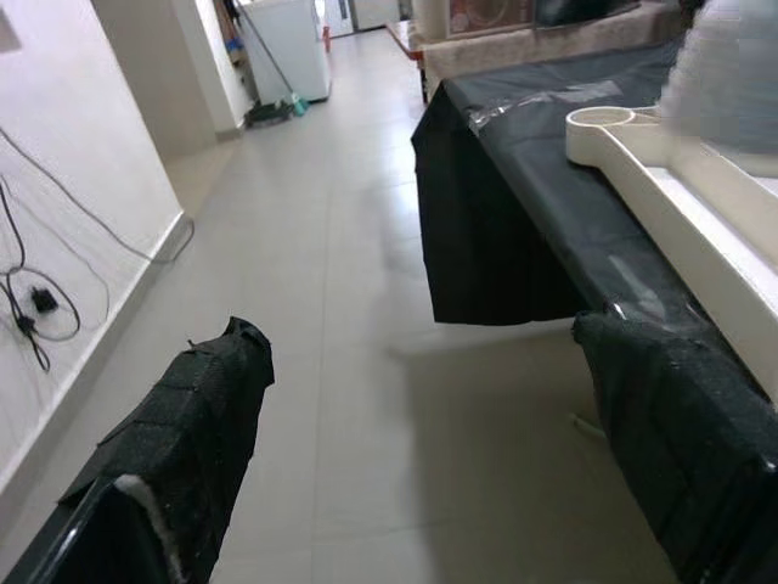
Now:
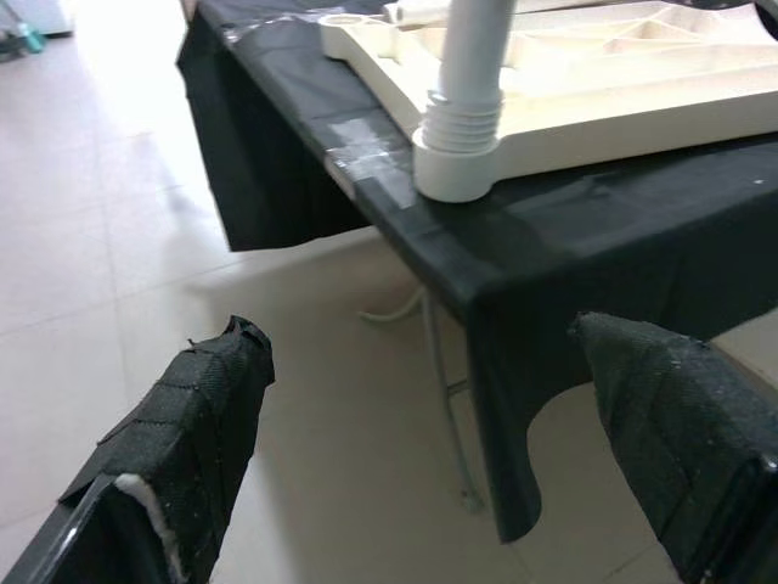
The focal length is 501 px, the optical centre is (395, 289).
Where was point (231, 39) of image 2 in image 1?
[477, 123]
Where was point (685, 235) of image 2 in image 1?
out of view
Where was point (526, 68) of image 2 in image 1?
out of view
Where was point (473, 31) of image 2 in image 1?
out of view
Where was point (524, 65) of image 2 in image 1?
out of view
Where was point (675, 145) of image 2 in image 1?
out of view
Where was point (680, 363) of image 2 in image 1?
on the gripper
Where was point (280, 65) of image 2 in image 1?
[534, 159]
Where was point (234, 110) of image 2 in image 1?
[463, 187]
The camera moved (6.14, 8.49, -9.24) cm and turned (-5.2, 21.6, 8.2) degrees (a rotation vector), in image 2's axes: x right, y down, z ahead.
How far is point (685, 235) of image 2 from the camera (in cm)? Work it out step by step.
Match in image 1: out of view, so can't triangulate
Depth ≈ 31.1 cm
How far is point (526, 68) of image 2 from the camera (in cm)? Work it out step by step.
Match in image 1: out of view, so can't triangulate
Depth ≈ 50.7 cm
